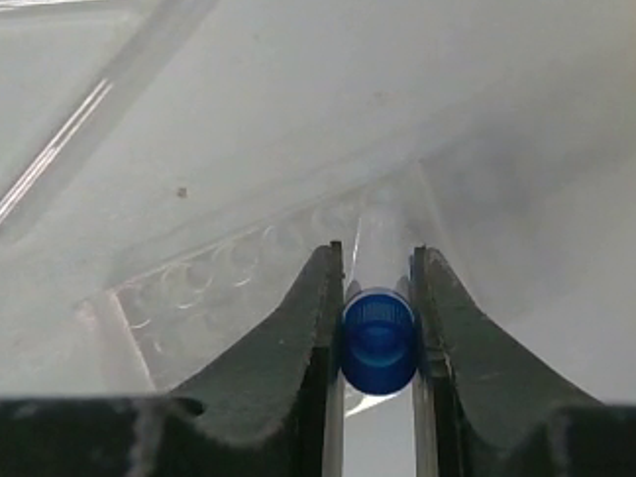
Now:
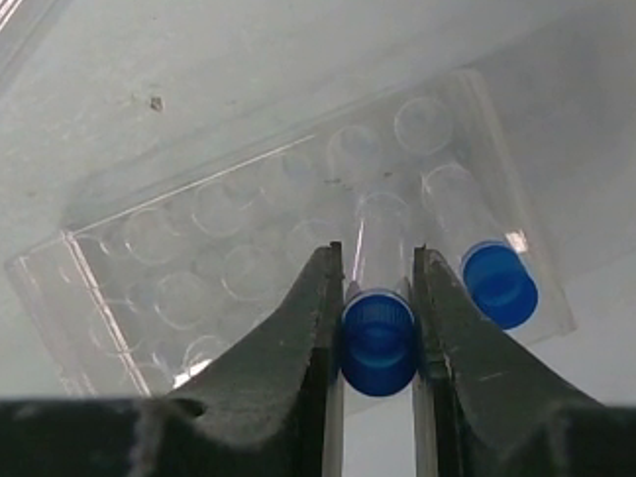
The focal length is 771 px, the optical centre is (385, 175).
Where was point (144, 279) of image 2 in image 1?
[168, 328]
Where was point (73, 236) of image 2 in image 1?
[115, 293]
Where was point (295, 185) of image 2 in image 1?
[286, 253]
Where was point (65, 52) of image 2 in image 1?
[116, 154]
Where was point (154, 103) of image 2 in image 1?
[180, 192]
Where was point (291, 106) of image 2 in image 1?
[284, 194]
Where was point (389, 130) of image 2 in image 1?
[357, 211]
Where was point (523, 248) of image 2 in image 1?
hidden
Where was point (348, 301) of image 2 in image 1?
on the gripper
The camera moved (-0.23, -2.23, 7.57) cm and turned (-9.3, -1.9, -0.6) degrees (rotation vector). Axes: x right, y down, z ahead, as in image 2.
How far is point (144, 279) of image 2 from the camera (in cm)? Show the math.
In image 1: (168, 328)
Lens distortion: small
Corrected for the turn = (168, 328) rotated by (9.3, 1.9, 0.6) degrees = (198, 198)
Shift in y = 198 − 279 = -81 px
Pixels from centre = 198 − 175 = 23 px
Depth = (focal length × move down − pixels from centre × move ahead) / shift = (771 × (-2.23) − 23 × 7.57) / (-81) = (-1719.33 − 174.11) / (-81) = -1893.44 / (-81) = 23.4 cm
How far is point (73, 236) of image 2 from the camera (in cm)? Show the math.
In image 1: (115, 293)
Lens distortion: small
Corrected for the turn = (115, 293) rotated by (9.3, 1.9, 0.6) degrees = (146, 164)
Shift in x = 146 − 73 = 73 px
Pixels from centre = 146 − 385 = -239 px
Depth = (focal length × move right − pixels from centre × move ahead) / shift = (771 × (-0.23) − (-239) × 7.57) / 73 = (-177.33 − (-1809.23)) / 73 = 1631.9 / 73 = 22.4 cm
